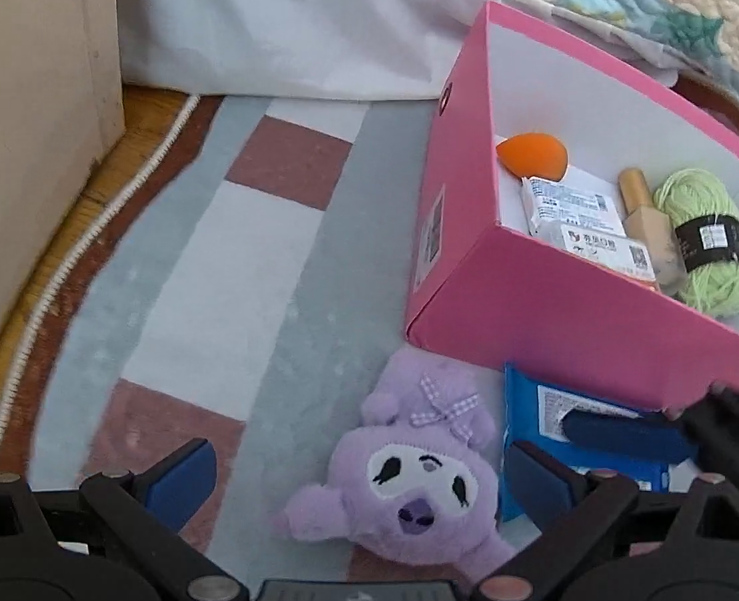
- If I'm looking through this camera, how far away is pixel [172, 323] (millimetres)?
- 235 millimetres
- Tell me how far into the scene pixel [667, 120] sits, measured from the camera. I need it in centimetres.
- 31.6 centimetres
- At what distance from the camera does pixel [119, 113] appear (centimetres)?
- 27.3 centimetres
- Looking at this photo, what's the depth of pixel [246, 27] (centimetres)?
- 28.6 centimetres
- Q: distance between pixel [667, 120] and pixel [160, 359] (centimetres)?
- 38.0 centimetres
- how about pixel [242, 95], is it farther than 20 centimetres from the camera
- Yep
